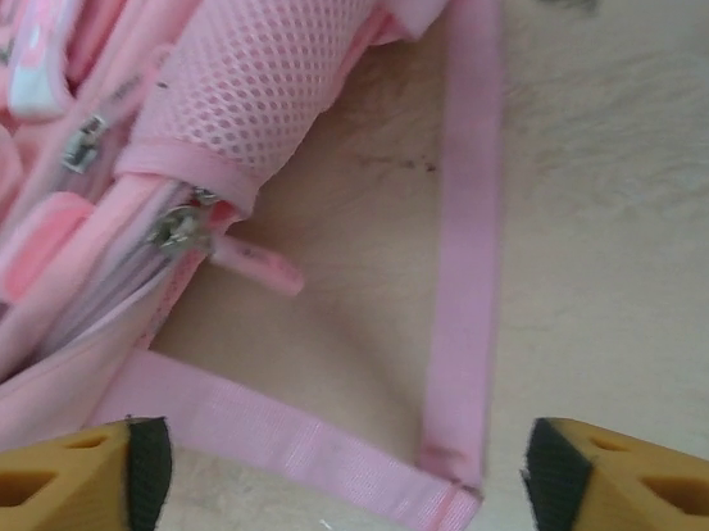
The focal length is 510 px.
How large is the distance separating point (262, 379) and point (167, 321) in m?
0.077

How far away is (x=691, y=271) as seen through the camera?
17.1 cm

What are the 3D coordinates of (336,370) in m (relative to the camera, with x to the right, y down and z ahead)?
(-0.008, 0.048, 0.233)

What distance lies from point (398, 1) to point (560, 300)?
0.424 ft

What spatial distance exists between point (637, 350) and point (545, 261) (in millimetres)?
44

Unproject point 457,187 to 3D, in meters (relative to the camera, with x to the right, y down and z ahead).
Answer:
(0.043, -0.033, 0.214)

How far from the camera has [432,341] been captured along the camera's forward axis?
21.2cm

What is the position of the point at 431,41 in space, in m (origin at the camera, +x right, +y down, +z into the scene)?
(0.035, -0.101, 0.228)

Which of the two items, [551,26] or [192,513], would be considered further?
[192,513]

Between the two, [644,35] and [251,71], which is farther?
[644,35]

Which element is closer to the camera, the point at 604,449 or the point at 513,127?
the point at 604,449

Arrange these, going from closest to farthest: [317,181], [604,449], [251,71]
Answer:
[604,449], [251,71], [317,181]

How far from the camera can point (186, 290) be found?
0.286 metres

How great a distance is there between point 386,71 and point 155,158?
0.131 m

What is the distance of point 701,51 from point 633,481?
17.1cm

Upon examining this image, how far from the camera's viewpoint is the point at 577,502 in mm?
76

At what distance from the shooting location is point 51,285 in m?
0.144

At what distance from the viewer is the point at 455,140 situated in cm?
21.7

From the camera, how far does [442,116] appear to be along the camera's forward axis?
0.221 metres

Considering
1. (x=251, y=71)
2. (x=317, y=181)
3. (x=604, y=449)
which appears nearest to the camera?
(x=604, y=449)

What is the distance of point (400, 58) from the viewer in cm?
23.5

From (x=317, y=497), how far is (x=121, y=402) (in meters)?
0.108

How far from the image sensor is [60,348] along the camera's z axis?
0.148 m
